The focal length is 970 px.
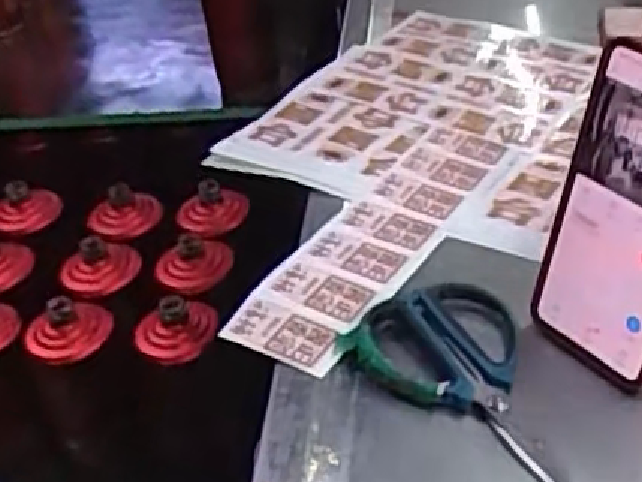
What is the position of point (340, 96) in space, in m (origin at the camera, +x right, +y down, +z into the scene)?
(0.016, -0.114, 0.764)

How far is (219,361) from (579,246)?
2.048ft

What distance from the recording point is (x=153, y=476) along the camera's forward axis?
96.0 cm

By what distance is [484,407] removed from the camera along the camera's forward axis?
489 millimetres

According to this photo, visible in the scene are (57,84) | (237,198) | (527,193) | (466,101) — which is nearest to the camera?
(527,193)

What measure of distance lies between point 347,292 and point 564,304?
0.127 m

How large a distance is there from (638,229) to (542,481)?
5.23 inches

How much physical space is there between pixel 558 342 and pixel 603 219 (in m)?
0.077

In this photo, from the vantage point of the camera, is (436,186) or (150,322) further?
(150,322)

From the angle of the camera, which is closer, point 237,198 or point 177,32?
point 237,198

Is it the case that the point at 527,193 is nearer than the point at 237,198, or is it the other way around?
the point at 527,193

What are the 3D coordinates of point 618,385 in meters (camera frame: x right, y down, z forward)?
(0.156, 0.076, 0.499)

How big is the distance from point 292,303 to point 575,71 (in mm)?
368

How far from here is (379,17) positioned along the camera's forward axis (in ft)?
3.014

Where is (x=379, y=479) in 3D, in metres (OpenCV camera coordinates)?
(0.028, 0.116, 0.469)

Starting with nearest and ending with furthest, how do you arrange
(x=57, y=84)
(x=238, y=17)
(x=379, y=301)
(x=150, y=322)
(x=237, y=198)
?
(x=379, y=301) → (x=150, y=322) → (x=237, y=198) → (x=238, y=17) → (x=57, y=84)

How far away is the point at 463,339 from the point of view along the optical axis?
52.6cm

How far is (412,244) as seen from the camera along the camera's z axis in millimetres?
606

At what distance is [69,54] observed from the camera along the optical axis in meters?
1.564

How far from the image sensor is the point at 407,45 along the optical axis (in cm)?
84.7

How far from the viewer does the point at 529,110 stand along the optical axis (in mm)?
747

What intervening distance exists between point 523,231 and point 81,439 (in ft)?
1.759

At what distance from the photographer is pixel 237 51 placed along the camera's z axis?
3.801 feet
